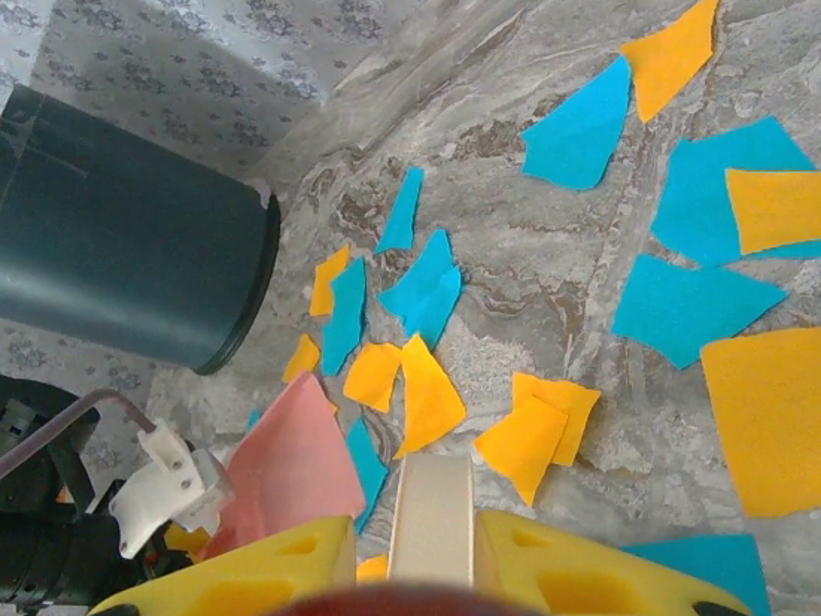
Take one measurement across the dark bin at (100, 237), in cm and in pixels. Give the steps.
Actual span ~ 21.0 cm
Edge pixels: (79, 337), (156, 145)
Span in the image = sqrt((156 - 79)**2 + (337 - 145)**2) = 207 px
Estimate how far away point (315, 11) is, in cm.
55.1
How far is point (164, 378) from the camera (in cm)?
80.4
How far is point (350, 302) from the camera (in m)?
0.47
